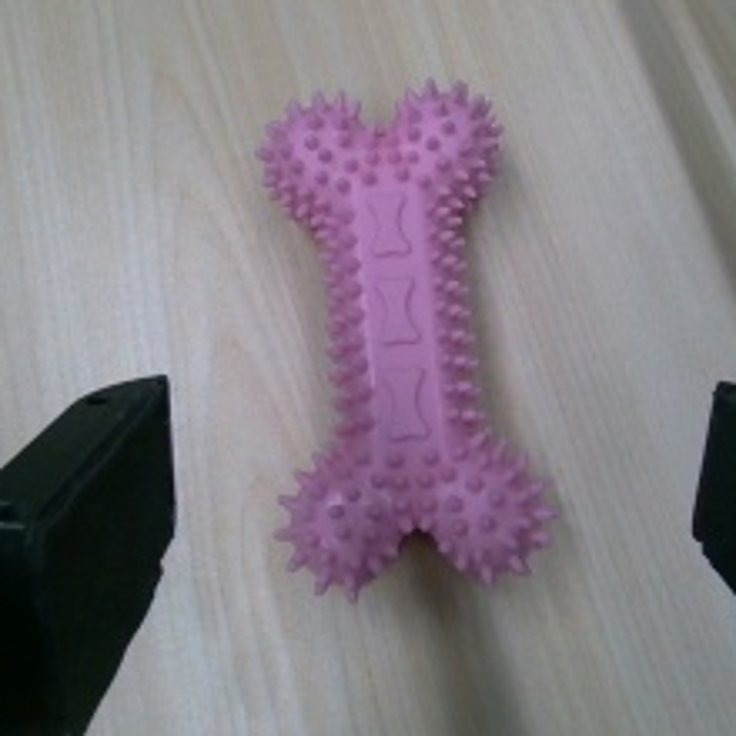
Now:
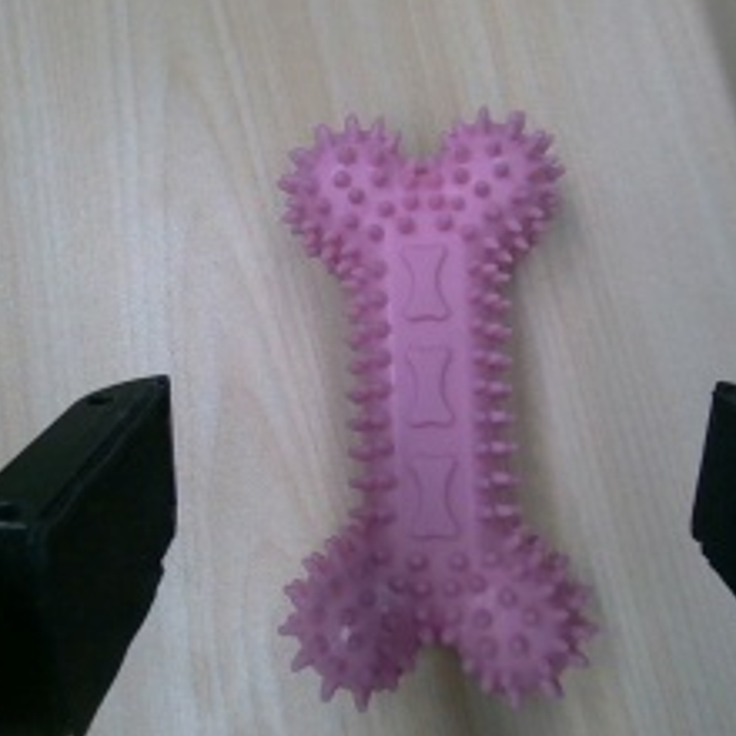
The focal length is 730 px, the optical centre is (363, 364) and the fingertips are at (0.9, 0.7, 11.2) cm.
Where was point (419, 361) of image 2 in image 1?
[386, 290]
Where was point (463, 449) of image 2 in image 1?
[429, 361]
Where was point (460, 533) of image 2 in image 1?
[430, 433]
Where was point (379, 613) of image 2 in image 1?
[364, 506]
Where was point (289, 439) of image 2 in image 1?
[276, 384]
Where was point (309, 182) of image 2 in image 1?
[284, 146]
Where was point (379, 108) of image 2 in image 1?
[341, 90]
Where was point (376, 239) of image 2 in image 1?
[344, 190]
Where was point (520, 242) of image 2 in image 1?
[468, 190]
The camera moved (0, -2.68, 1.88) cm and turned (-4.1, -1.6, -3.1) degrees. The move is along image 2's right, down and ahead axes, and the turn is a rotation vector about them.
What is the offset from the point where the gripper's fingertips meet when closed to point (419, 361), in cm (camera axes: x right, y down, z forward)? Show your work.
Same point in image 1: (386, 290)
Lens distortion: small
With the camera's turn undone = (386, 290) rotated by (4.1, 1.6, 3.1) degrees = (412, 239)
Disparity in y = 239 - 361 = -122 px
Pixels from centre = 239 - 364 = -125 px
Depth = (focal length × move down - pixels from centre × move ahead) / disparity = (730 × (-2.68) - (-125) × 1.88) / (-122) = (-1956.4 - (-235)) / (-122) = -1721.4 / (-122) = 14.1 cm
Right of the camera = (x - centre x) × depth / focal length = (419 - 363) × 14.1 / 730 = 1.1 cm
Down from the camera = (y - centre y) × depth / focal length = (361 - 364) × 14.1 / 730 = -0.1 cm
From the fingertips = (right, down, depth) - fingertips = (1.1, -0.1, 14.1) - (0.9, 0.7, 11.2) = (0.2, -0.8, 2.9) cm
Would the fingertips close on that exact spot? no
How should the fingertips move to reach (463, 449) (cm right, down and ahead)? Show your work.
Same point in image 1: (429, 361)
Lens distortion: small
With the camera's turn undone = (429, 361) rotated by (4.1, 1.6, 3.1) degrees = (451, 313)
Disparity in y = 313 - 449 = -136 px
Pixels from centre = 313 - 364 = -51 px
Depth = (focal length × move down - pixels from centre × move ahead) / disparity = (730 × (-2.68) - (-51) × 1.88) / (-136) = (-1956.4 - (-95.88)) / (-136) = -1860.52 / (-136) = 13.7 cm
Right of the camera = (x - centre x) × depth / focal length = (463 - 363) × 13.7 / 730 = 1.9 cm
Down from the camera = (y - centre y) × depth / focal length = (449 - 364) × 13.7 / 730 = 1.6 cm
From the fingertips = (right, down, depth) - fingertips = (1.9, 1.6, 13.7) - (0.9, 0.7, 11.2) = (1.0, 0.9, 2.5) cm
Would the fingertips close on that exact spot? no
